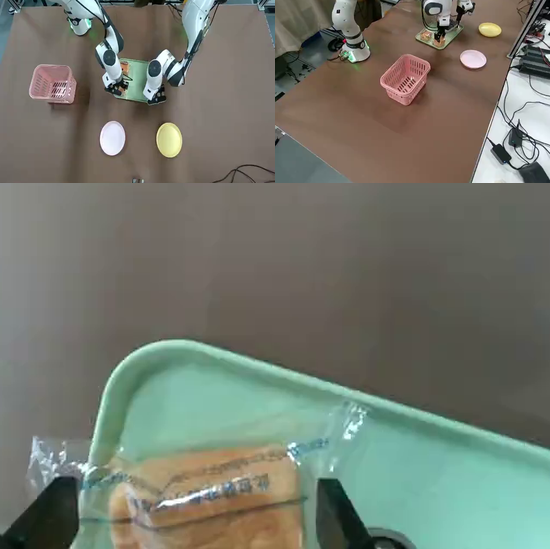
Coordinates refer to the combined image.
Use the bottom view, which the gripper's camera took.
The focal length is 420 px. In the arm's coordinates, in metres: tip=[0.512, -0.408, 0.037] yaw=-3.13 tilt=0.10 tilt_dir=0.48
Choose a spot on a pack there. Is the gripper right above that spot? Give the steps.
Pack there: at (203, 517)
Where the gripper would land: (210, 452)
Error right in the picture ~ 0.000 m
Error up in the picture ~ -0.024 m
Picture right, in the arm's axes = (cos(yaw), sin(yaw)) = (cos(-3.13), sin(-3.13)) = (-1.000, -0.012)
Picture up, in the arm's axes = (-sin(yaw), cos(yaw)) = (0.012, -1.000)
Move = error right * picture right + error up * picture up = 0.000 * (-1.000, -0.012) + (-0.024) * (0.012, -1.000) = (0.000, 0.024) m
Target = tip + move = (0.512, -0.408) + (0.000, 0.024) = (0.512, -0.384) m
Length of the move = sqrt(0.000**2 + 0.024**2) = 0.024 m
Lined up (within 0.02 m)? 0.024 >= 0.02, so no
